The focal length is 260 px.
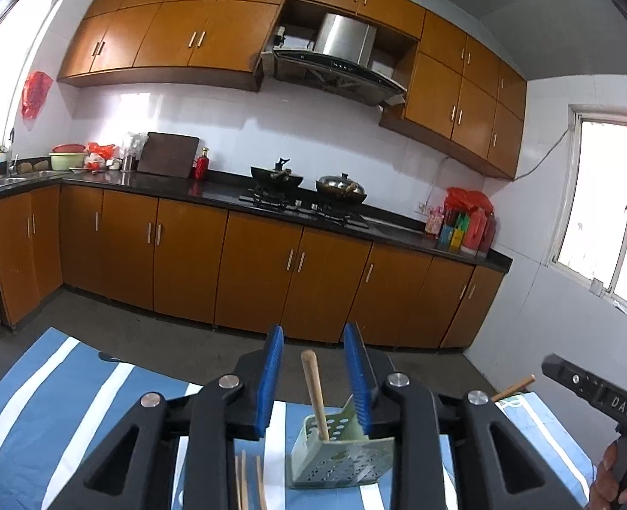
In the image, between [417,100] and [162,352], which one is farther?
[417,100]

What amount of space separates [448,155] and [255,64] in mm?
1617

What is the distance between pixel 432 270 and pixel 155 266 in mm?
1620

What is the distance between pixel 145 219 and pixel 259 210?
2.022ft

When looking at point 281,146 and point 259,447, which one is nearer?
point 259,447

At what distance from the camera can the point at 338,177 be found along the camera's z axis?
60.33 inches

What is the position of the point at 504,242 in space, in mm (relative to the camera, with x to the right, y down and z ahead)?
(1514, -116, 1710)

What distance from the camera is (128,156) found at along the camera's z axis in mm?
1439

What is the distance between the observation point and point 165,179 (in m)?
1.437

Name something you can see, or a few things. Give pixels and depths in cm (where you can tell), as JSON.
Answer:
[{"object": "wooden chopstick", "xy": [314, 392]}, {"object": "blue striped cloth", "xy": [65, 406]}, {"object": "pale green perforated utensil holder", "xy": [340, 458], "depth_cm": 21.3}]

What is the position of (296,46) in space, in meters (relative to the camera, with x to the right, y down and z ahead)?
(-0.123, -1.492, 1.460)

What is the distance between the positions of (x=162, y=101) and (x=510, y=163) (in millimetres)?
2680

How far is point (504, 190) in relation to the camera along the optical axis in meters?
1.757

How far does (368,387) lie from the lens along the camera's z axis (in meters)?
0.079

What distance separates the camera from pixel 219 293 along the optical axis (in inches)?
54.01

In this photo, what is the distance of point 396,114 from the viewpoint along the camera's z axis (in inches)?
58.39

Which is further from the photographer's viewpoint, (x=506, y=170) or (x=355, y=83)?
(x=506, y=170)

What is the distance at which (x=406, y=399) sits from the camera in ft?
0.229
